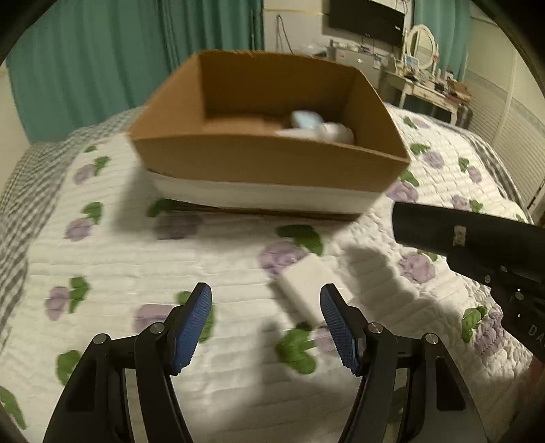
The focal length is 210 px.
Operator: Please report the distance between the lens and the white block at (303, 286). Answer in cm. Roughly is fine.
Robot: 16 cm
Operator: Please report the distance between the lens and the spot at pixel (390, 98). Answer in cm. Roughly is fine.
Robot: 142 cm
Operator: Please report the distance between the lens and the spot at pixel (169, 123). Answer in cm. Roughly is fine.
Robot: 17 cm
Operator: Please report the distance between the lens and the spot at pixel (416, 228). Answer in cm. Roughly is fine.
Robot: 13 cm
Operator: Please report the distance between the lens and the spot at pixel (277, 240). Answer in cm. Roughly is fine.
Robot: 20 cm
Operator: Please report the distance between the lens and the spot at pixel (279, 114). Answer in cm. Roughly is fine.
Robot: 29 cm
